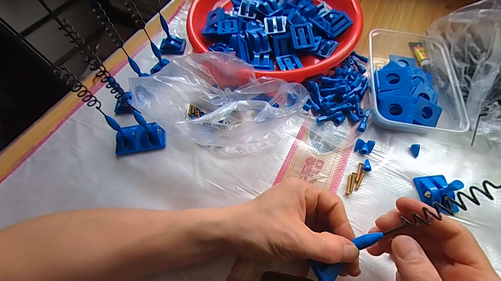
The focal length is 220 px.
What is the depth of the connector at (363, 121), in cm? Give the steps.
Endpoints: (370, 110), (359, 132)
Actual size ≈ 3.5 cm
Size in the image = √((370 - 359)² + (132 - 110)²) = 25 px
Depth = focal length × actual size / size in the image = 220 × 3.5 / 25 = 30.8 cm
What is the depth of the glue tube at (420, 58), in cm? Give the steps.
Endpoints: (414, 41), (428, 70)
Actual size ≈ 5.3 cm
Size in the image = √((428 - 414)² + (70 - 41)²) = 32 px
Depth = focal length × actual size / size in the image = 220 × 5.3 / 32 = 36.4 cm
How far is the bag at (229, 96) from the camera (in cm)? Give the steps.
Endpoints: (132, 77), (278, 140)
Actual size ≈ 21.8 cm
Size in the image = √((278 - 132)² + (140 - 77)²) = 159 px
Depth = focal length × actual size / size in the image = 220 × 21.8 / 159 = 30.2 cm
